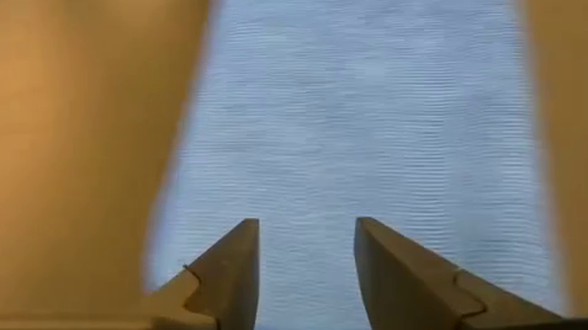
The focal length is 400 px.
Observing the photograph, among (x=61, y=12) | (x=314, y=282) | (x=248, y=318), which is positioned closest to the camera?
(x=248, y=318)

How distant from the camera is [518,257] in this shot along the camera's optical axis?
14.9cm

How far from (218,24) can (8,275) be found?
15.2 cm

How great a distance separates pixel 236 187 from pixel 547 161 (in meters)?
0.12

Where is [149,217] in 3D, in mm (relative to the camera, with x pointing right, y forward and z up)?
(-61, 166, -22)

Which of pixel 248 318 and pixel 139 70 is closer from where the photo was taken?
pixel 248 318

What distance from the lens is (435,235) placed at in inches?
6.08

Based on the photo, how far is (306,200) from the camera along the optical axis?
16.4 centimetres

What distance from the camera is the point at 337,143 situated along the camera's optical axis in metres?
0.17

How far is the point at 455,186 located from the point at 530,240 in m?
0.03

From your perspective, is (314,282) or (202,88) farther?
(202,88)

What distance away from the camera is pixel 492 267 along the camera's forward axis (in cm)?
14.8

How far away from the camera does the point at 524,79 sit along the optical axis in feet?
0.59

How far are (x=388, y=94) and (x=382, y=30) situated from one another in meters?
0.04

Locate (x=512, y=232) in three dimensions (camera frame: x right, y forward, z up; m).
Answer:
(0.080, 0.153, -0.025)

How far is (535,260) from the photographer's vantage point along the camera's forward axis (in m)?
0.15

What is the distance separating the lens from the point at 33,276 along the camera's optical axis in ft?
0.52

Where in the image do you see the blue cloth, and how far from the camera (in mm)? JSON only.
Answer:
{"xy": [366, 102], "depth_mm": 180}
